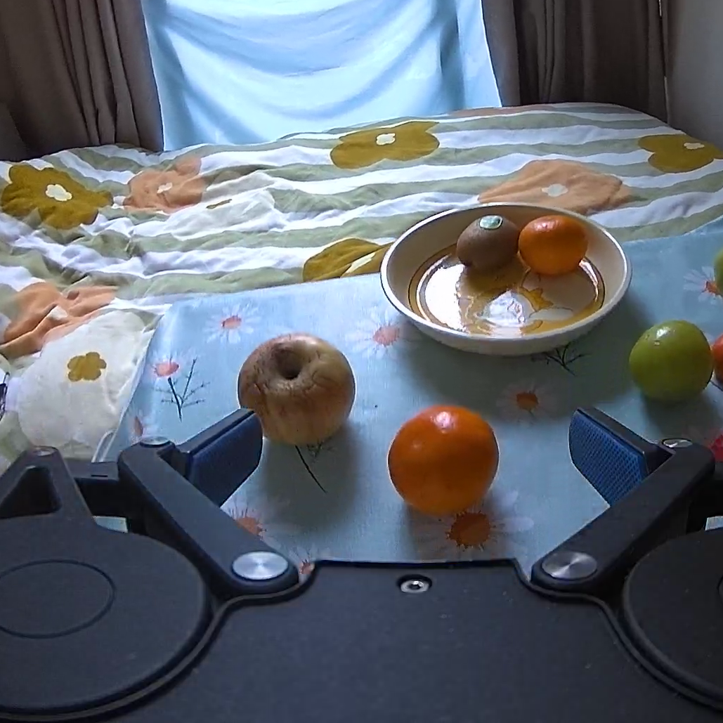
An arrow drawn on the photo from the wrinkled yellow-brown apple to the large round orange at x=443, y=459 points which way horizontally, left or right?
Right.
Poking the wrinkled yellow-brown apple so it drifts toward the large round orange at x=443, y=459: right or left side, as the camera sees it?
Left.
